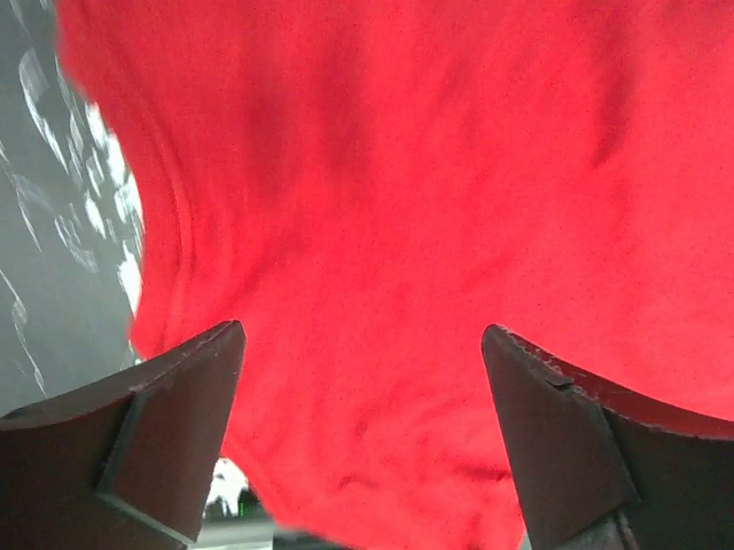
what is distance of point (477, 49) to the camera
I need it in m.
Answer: 0.207
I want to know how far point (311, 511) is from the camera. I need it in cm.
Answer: 32.3
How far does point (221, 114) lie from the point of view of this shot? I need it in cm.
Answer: 20.6
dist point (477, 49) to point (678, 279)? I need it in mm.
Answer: 190
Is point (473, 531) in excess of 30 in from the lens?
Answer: no
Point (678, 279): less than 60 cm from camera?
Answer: yes
